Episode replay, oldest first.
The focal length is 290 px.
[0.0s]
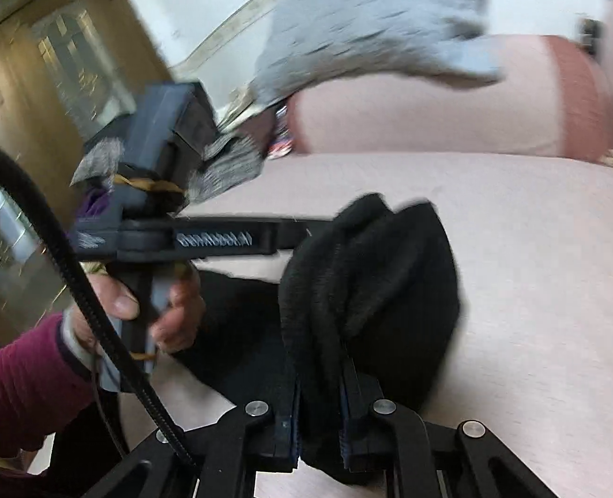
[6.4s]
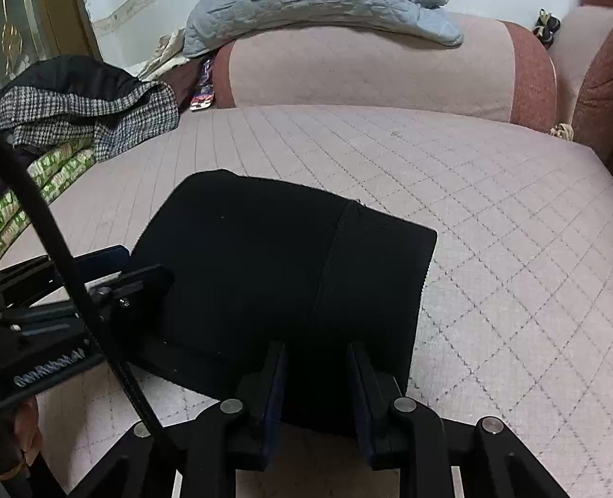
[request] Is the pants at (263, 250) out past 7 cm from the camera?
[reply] Yes.
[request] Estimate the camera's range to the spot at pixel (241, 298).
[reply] ~15.2 cm.
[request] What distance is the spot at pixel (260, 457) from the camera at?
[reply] ~6.1 cm.
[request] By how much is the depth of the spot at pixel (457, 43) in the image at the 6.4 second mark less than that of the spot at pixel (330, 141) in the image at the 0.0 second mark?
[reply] 26.8 cm.
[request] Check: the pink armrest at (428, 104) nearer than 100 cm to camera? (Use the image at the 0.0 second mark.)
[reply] Yes.
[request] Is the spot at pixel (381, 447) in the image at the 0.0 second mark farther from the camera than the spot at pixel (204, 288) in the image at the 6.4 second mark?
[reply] No.
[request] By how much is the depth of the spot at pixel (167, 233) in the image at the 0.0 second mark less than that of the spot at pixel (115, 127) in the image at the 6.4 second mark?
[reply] 42.8 cm.
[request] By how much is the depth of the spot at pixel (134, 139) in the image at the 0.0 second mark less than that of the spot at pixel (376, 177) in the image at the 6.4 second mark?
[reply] 14.4 cm.
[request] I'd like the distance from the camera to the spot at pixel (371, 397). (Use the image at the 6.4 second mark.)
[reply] ~7.9 cm.
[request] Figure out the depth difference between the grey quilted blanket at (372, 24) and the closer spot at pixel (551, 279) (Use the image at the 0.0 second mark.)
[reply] ~23.8 cm.
